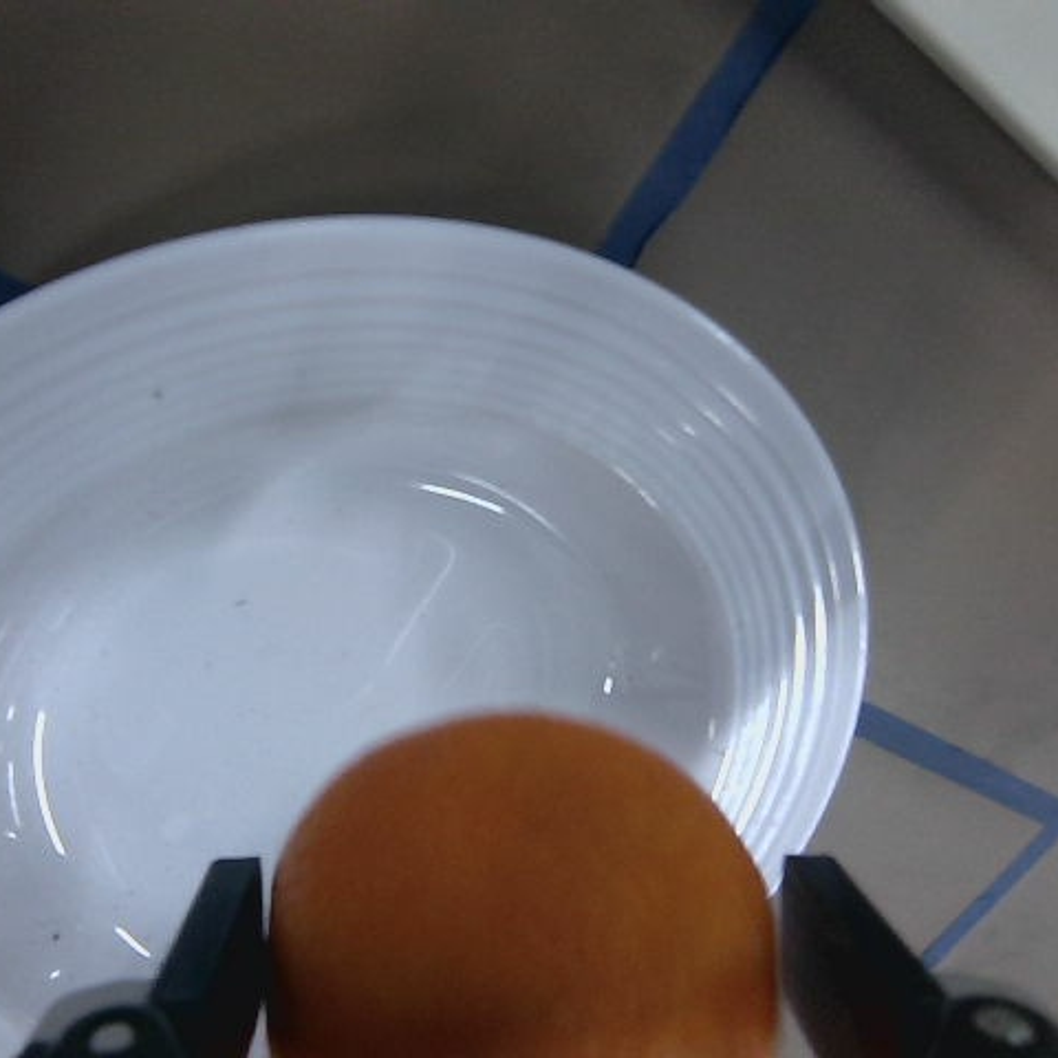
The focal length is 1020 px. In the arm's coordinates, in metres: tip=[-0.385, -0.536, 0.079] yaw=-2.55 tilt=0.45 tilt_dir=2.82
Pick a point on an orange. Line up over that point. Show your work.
Orange: pixel (510, 887)
Where the gripper would land: (393, 647)
Gap right in the image ~ -0.005 m (measured parallel to the ground, though from here the point appears right of the landing spot)
Gap up in the image ~ 0.013 m (measured parallel to the ground, though from here the point appears below the landing spot)
Image right, in the arm's axes = (cos(yaw), sin(yaw)) = (cos(-2.55), sin(-2.55)) = (-0.830, -0.558)
Image up, in the arm's axes = (-sin(yaw), cos(yaw)) = (0.558, -0.830)
Move = gap right * image right + gap up * image up = -0.005 * (-0.830, -0.558) + 0.013 * (0.558, -0.830) = (0.011, -0.008) m
Goal = tip + move = (-0.385, -0.536) + (0.011, -0.008) = (-0.374, -0.544) m
Distance to move = sqrt(0.011**2 + (-0.008)**2) = 0.014 m
Already lined up (within 0.02 m)? 0.014 < 0.02, so yes
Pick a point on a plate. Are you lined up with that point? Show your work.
Plate: pixel (256, 501)
Where the gripper would land: (393, 647)
Gap right in the image ~ -0.027 m
Gap up in the image ~ 0.042 m
Image right, in the arm's axes = (cos(yaw), sin(yaw)) = (cos(-2.55), sin(-2.55)) = (-0.830, -0.558)
Image up, in the arm's axes = (-sin(yaw), cos(yaw)) = (0.558, -0.830)
Move = gap right * image right + gap up * image up = -0.027 * (-0.830, -0.558) + 0.042 * (0.558, -0.830) = (0.046, -0.020) m
Goal = tip + move = (-0.385, -0.536) + (0.046, -0.020) = (-0.339, -0.556) m
Distance to move = sqrt(0.046**2 + (-0.020)**2) = 0.050 m
Lined up (within 0.02 m)? 0.050 >= 0.02, so no
